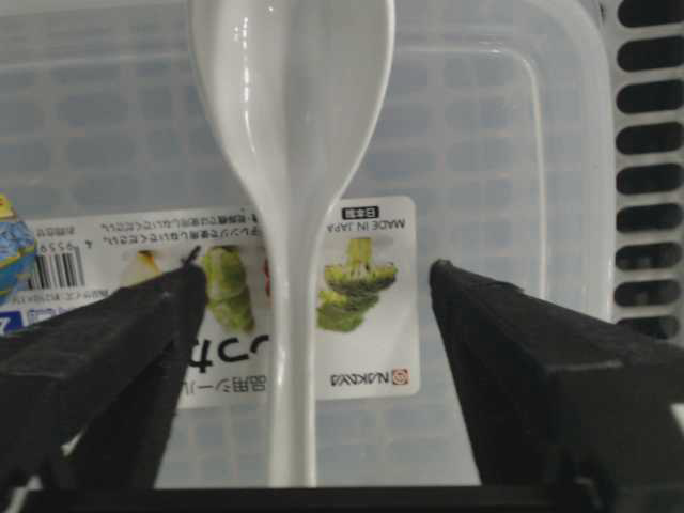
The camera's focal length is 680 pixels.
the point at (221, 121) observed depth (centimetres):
14.8
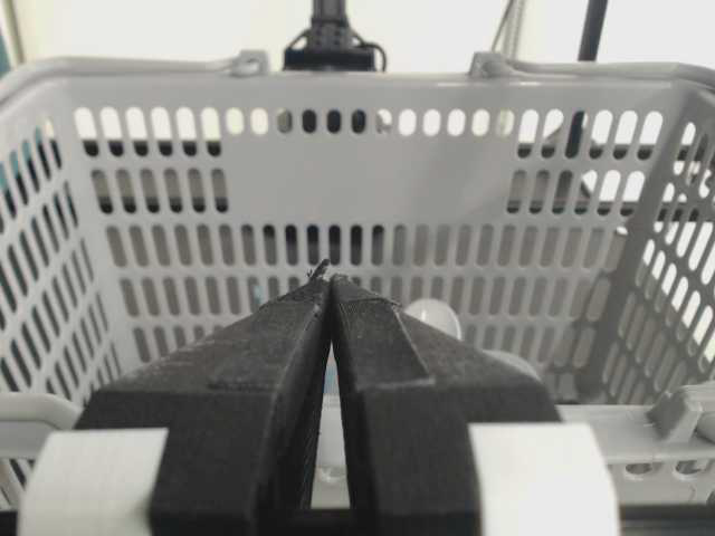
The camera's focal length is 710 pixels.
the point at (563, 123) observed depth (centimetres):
47.4
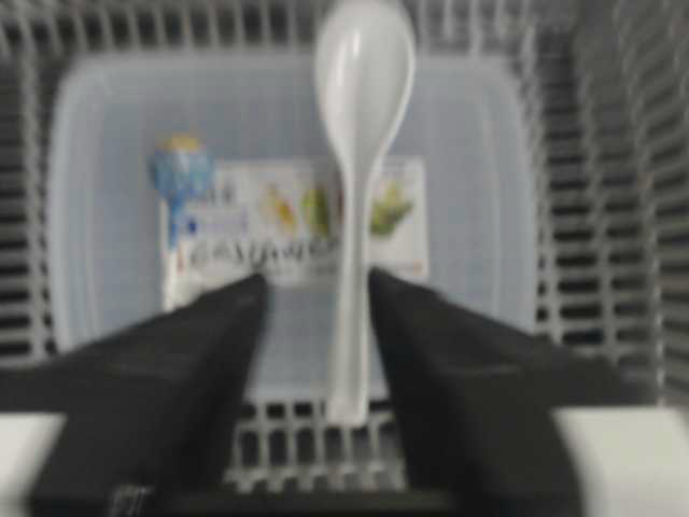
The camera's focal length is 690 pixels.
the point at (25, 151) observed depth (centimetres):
37.3
